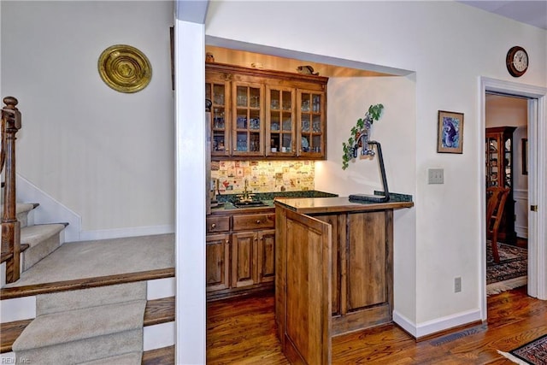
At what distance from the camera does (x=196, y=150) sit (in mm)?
1522

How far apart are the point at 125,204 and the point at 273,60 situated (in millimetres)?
2359

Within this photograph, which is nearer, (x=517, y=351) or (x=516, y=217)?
(x=517, y=351)

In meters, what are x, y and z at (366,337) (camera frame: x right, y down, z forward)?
(0.75, 1.26, 2.24)

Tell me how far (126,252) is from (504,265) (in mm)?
4632

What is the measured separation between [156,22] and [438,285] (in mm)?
3823

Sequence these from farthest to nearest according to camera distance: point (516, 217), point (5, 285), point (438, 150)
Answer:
point (516, 217) > point (438, 150) > point (5, 285)

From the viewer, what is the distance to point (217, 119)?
3.13 m

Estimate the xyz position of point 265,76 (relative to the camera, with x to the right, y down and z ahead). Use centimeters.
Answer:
(-9, -123, 321)

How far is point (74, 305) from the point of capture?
1.90 meters

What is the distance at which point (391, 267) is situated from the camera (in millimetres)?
2459

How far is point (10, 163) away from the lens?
1.84 metres

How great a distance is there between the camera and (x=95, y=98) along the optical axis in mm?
2879

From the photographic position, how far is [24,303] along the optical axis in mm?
1790

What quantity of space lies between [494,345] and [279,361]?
166 cm

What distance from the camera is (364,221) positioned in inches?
92.7

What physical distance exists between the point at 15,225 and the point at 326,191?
2.93 metres

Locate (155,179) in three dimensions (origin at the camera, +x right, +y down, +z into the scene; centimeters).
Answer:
(-134, -4, 311)

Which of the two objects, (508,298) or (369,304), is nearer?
(369,304)

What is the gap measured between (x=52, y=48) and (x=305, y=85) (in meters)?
2.68

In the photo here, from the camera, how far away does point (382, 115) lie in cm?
251

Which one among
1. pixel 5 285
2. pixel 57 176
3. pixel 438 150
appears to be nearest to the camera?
pixel 5 285

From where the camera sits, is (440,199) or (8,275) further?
(440,199)
